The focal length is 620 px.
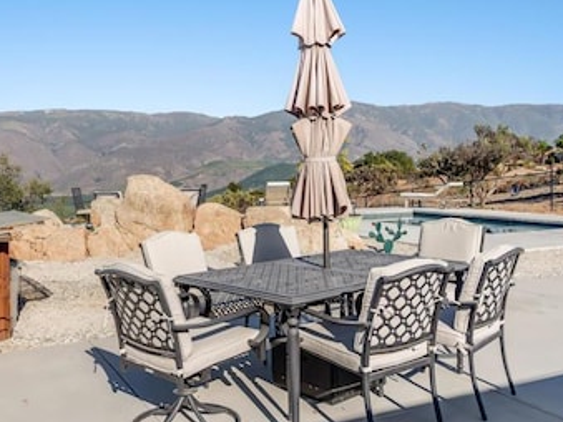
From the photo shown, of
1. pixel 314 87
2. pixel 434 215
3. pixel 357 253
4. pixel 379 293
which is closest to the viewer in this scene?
pixel 379 293

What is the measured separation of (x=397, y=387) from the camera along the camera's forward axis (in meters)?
3.94

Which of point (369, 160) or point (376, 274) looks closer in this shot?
point (376, 274)

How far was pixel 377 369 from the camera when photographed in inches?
122

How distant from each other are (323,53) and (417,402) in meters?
2.18

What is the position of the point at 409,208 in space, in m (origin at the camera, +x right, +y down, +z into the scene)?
(3.65, -0.09, 17.87)

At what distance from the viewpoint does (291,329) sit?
321 centimetres

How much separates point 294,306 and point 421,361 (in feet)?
2.38

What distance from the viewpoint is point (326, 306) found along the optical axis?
4.59m

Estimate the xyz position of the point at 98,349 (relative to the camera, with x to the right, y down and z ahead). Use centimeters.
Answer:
(-142, 107, 479)

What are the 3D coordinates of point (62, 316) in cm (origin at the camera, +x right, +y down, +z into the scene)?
(-209, 100, 584)

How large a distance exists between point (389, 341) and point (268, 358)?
1.60m

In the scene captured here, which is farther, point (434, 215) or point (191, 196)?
point (434, 215)

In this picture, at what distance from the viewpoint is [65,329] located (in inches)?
213

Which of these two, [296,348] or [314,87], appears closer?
[296,348]

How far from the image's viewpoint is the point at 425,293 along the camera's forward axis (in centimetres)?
318

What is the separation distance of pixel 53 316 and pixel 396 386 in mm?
3425

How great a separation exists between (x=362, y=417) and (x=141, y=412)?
4.09 ft

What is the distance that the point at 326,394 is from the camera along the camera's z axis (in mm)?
3632

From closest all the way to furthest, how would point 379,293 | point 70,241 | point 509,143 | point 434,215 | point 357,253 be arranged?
1. point 379,293
2. point 357,253
3. point 70,241
4. point 434,215
5. point 509,143

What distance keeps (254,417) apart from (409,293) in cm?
114

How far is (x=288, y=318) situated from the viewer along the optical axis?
328 cm

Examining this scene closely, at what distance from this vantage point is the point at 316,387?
3.66 metres
